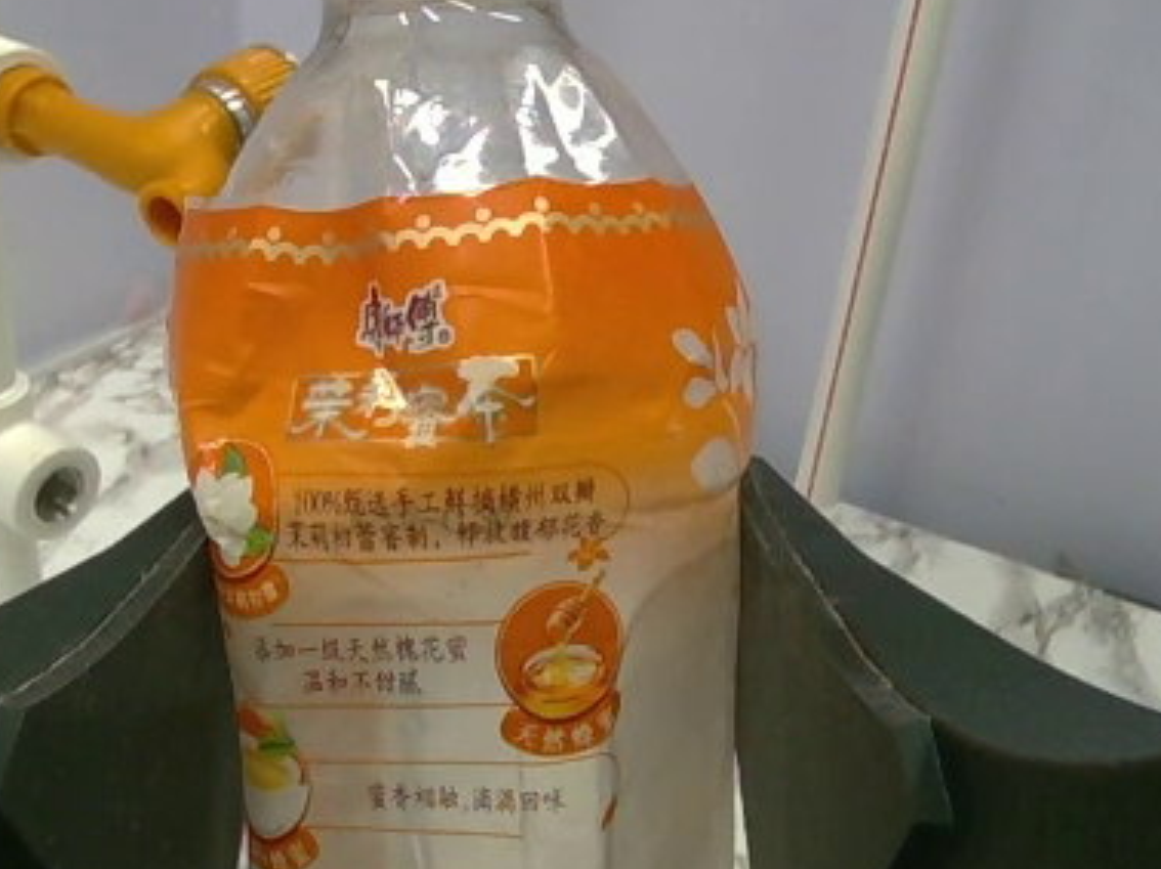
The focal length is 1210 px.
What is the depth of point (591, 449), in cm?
10.5
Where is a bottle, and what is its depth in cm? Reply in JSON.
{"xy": [465, 348], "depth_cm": 10.3}
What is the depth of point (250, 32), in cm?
92.5
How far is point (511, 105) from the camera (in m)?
0.11
